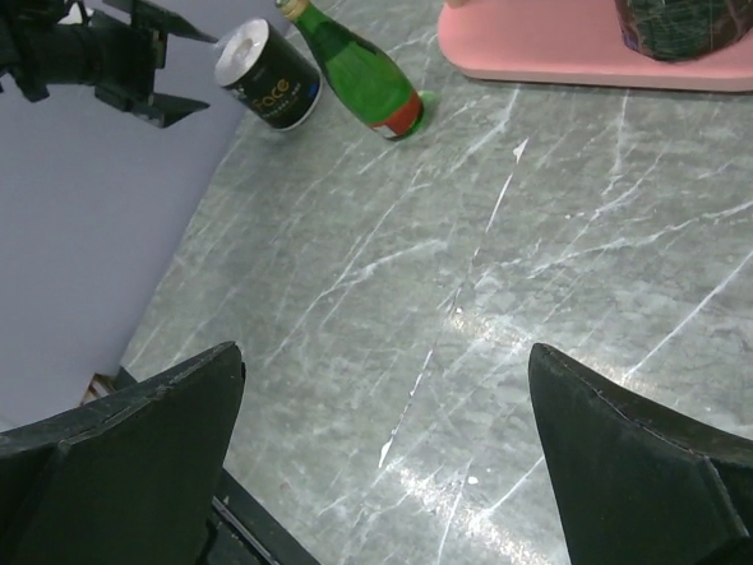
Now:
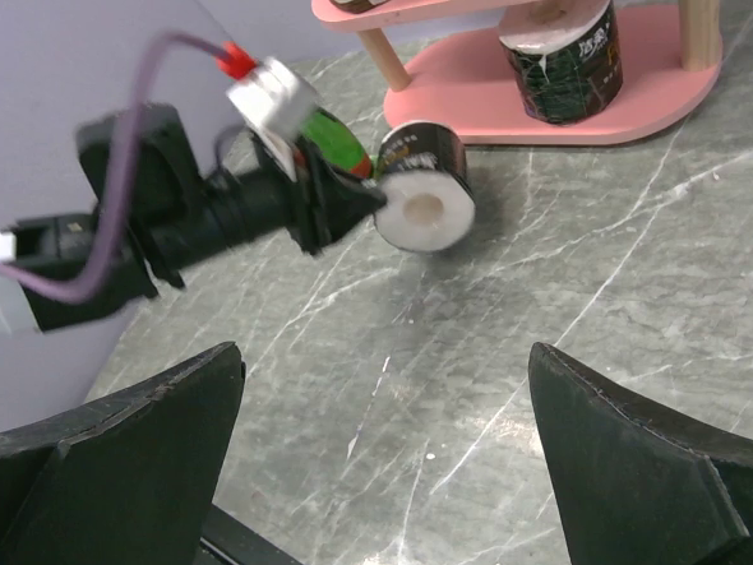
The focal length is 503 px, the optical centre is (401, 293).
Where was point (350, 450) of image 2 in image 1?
[383, 456]
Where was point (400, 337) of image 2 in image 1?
[444, 328]
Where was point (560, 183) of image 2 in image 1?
[663, 142]
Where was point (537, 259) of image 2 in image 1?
[623, 247]
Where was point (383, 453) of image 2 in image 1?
[419, 466]
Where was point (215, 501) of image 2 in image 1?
[243, 485]
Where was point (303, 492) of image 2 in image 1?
[331, 494]
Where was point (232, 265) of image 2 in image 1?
[265, 218]
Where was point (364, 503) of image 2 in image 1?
[396, 519]
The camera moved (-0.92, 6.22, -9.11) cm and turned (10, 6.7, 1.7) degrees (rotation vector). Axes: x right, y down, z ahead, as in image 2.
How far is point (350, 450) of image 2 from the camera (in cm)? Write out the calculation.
In image 1: (383, 456)
Lens distortion: small
Corrected for the turn = (383, 456) rotated by (-10, -6.7, -1.7) degrees = (326, 564)
Disparity in y = 564 - 450 = 114 px
Pixels from centre = 564 - 293 = 271 px
Depth = (focal length × move down - pixels from centre × move ahead) / disparity = (503 × 6.22 - 271 × (-9.11)) / 114 = (3128.66 - (-2468.81)) / 114 = 5597.47 / 114 = 49.1 cm
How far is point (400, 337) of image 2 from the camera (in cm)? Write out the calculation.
In image 1: (444, 328)
Lens distortion: small
Corrected for the turn = (444, 328) rotated by (-10, -6.7, -1.7) degrees = (388, 418)
Disparity in y = 418 - 337 = 81 px
Pixels from centre = 418 - 293 = 125 px
Depth = (focal length × move down - pixels from centre × move ahead) / disparity = (503 × 6.22 - 125 × (-9.11)) / 81 = (3128.66 - (-1138.75)) / 81 = 4267.41 / 81 = 52.7 cm
